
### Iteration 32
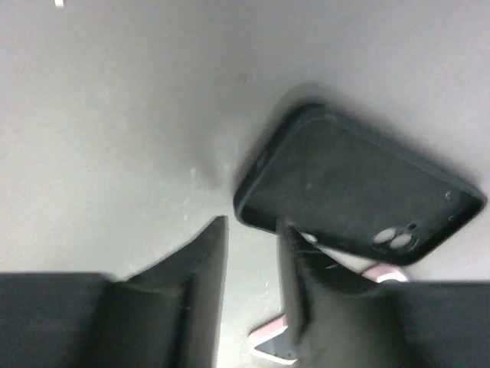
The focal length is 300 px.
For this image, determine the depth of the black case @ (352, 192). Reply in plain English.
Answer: 7.0 inches or so.
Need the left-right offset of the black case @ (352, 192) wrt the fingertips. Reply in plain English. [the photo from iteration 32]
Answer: Around 2.4 inches right.

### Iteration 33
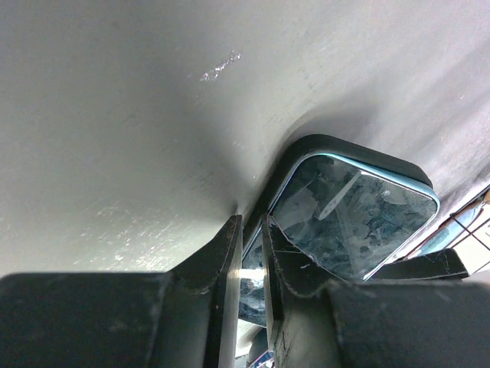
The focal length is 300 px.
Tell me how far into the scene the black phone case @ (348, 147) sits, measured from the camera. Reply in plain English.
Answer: Approximately 5.4 inches.
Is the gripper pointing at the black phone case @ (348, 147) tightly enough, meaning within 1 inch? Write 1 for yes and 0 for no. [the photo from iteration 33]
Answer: 0

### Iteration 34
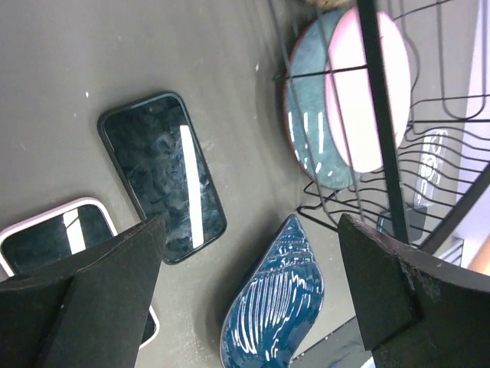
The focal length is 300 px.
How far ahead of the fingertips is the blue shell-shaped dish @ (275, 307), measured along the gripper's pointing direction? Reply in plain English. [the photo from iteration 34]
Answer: 1.5 inches in the pointing direction.
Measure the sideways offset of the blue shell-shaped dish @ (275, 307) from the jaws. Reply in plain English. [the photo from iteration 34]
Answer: About 1.2 inches right.
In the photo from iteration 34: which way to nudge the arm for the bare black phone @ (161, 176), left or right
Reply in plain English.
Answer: Left, judging by the image.
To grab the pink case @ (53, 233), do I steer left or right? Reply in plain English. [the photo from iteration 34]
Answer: Left!
